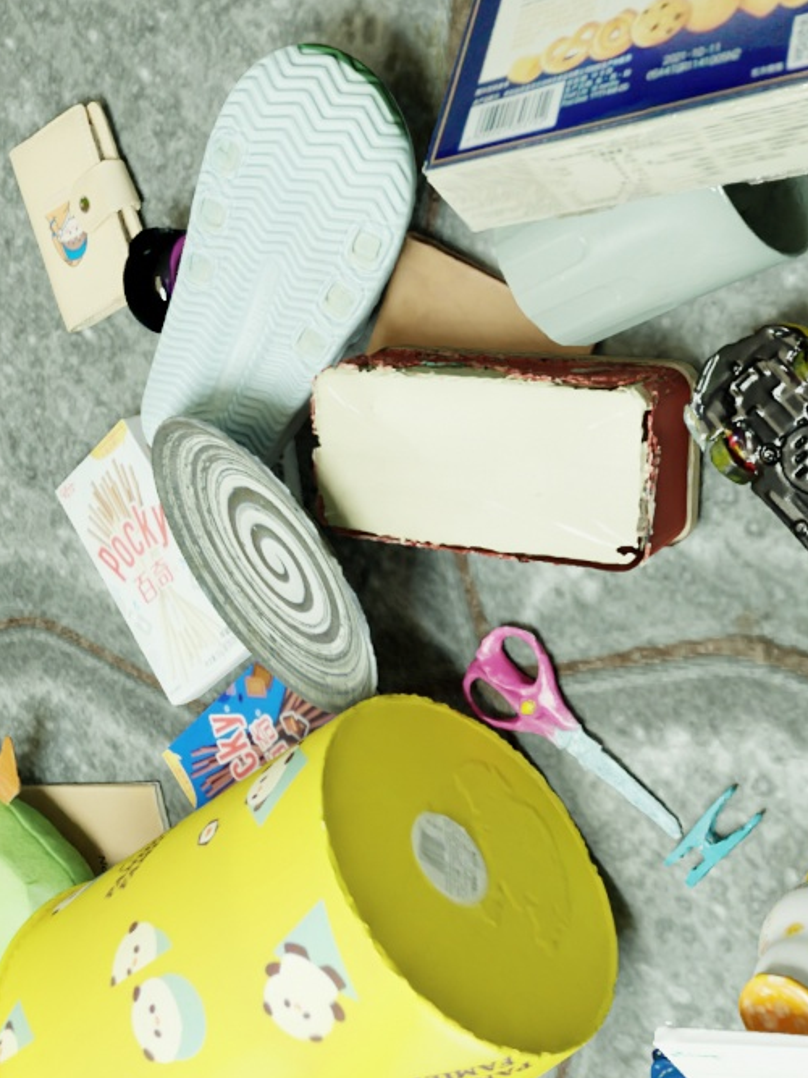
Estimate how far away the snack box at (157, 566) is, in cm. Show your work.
Edges: (96, 444), (214, 689)
True size: about 16.2 cm
Size in the image = sqrt((214 - 96)^2 + (689 - 444)^2) = 272 px
Focal length: about 1480 px
Depth = focal length * true size / size in the image = 1480 * 16.2 / 272 = 88.1 cm
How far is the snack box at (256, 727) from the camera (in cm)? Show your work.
Edges: (191, 808), (322, 709)
True size: about 9.4 cm
Size in the image = sqrt((322 - 191)^2 + (808 - 709)^2) = 164 px
Depth = focal length * true size / size in the image = 1480 * 9.4 / 164 = 84.8 cm
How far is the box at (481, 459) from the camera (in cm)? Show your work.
Edges: (309, 454), (699, 471)
True size: about 17.6 cm
Size in the image = sqrt((699 - 309)^2 + (471 - 454)^2) = 390 px
Depth = focal length * true size / size in the image = 1480 * 17.6 / 390 = 66.8 cm
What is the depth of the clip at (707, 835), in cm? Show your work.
Edges: (685, 884), (760, 810)
True size: about 4.9 cm
Size in the image = sqrt((760 - 685)^2 + (884 - 810)^2) = 105 px
Depth = focal length * true size / size in the image = 1480 * 4.9 / 105 = 69.1 cm
